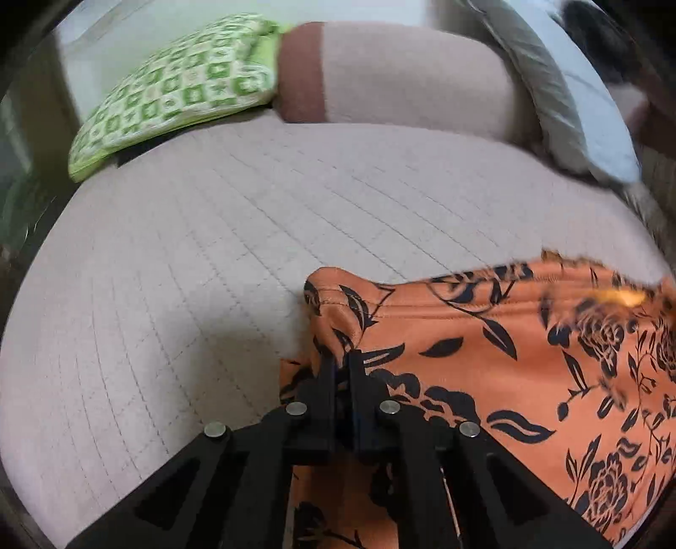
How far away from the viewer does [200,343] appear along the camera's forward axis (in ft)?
0.476

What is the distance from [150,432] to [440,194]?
313 millimetres

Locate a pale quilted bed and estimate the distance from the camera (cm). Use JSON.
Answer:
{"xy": [211, 253], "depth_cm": 19.0}

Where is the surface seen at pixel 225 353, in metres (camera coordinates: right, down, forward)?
(-0.066, 0.038, 0.142)

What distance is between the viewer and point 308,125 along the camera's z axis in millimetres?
341

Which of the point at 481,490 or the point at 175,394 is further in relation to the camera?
the point at 175,394

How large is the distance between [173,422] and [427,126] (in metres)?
0.451

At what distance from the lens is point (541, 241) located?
19.7cm

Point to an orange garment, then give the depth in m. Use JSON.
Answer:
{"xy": [486, 359], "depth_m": 0.125}

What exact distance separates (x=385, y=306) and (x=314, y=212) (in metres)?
0.116

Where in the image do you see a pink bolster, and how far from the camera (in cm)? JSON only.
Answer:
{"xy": [401, 76], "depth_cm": 28.1}

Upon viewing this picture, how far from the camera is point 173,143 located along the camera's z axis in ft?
1.073

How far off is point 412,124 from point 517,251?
25.7 cm

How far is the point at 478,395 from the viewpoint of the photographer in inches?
4.44

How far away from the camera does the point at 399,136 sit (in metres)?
0.321

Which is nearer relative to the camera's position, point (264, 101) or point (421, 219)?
point (421, 219)

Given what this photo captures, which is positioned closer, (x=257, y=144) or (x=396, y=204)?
(x=396, y=204)

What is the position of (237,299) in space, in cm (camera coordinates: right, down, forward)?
(-6.6, 0.7, 16.4)

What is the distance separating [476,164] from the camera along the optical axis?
11.19 inches

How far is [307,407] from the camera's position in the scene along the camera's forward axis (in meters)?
0.075
